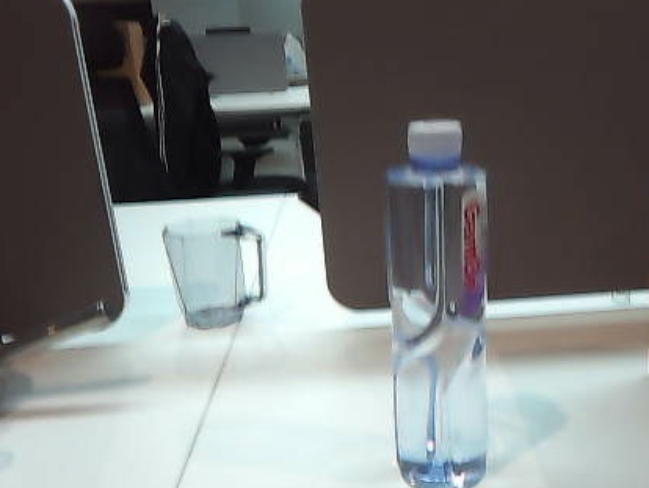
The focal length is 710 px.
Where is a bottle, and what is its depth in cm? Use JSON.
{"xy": [436, 198], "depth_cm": 41.1}
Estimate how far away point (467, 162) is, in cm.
69.0
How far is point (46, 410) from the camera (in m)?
0.616
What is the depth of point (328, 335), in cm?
74.8
